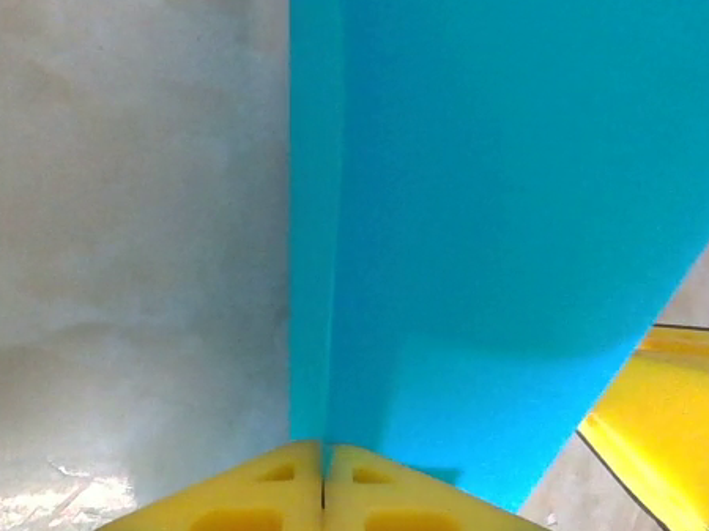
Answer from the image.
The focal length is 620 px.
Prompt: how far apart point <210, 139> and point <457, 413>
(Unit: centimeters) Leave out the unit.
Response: 7.0

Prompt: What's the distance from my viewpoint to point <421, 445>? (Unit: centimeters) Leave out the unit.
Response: 12.0

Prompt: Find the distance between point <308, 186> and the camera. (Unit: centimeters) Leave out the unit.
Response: 12.1

